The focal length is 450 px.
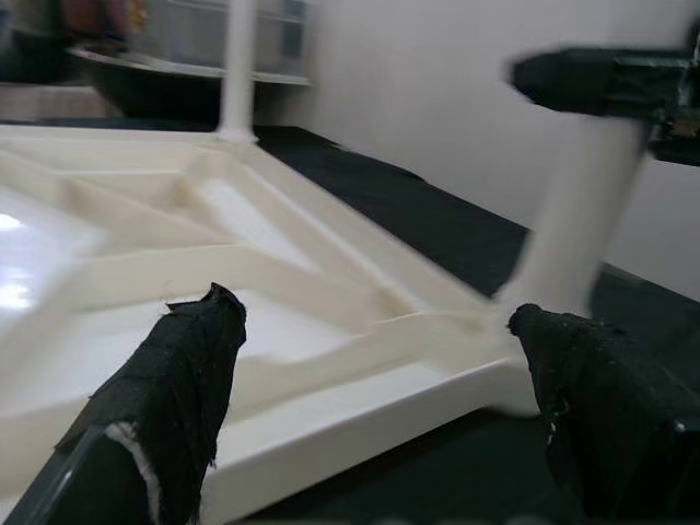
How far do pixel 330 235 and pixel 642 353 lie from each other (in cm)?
24.8

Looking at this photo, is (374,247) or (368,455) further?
(374,247)

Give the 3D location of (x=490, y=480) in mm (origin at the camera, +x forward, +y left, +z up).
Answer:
(182, -58, -91)

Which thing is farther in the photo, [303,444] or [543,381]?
[303,444]

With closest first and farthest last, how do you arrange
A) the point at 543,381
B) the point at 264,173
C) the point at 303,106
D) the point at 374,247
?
the point at 543,381 < the point at 374,247 < the point at 264,173 < the point at 303,106

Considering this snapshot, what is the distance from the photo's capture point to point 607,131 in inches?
6.94

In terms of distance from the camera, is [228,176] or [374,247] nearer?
[374,247]

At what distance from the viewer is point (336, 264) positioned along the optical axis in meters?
0.293

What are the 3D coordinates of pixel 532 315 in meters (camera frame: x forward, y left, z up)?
(0.100, -0.041, -0.012)

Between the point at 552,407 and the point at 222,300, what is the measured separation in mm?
70

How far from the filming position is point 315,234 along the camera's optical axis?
1.027 ft

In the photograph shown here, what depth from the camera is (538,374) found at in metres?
0.092

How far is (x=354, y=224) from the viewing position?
1.060 ft

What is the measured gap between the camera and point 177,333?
0.076 m

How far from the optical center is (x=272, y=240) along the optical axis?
1.063ft

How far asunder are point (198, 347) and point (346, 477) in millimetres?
118

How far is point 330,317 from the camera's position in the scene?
0.802 feet

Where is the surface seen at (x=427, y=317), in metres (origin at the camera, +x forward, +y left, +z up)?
(0.227, -0.039, -0.029)

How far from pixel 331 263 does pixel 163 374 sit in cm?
23.1

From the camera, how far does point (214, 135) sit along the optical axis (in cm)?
46.4

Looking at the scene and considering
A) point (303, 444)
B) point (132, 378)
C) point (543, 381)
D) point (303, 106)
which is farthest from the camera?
point (303, 106)

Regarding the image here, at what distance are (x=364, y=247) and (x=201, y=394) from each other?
0.756 feet
